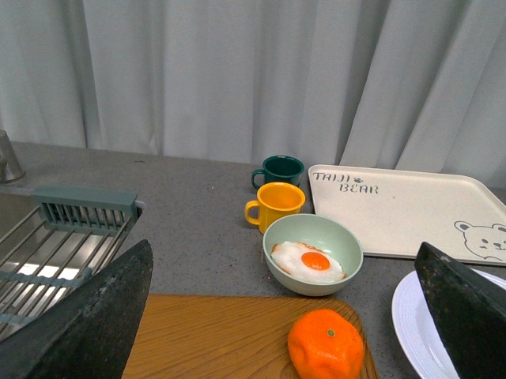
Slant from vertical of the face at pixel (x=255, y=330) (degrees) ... 88 degrees
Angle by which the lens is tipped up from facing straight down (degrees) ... 58 degrees
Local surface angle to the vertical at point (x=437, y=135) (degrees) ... 6 degrees
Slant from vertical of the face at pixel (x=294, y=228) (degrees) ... 22 degrees
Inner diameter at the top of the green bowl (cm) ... 13 centimetres
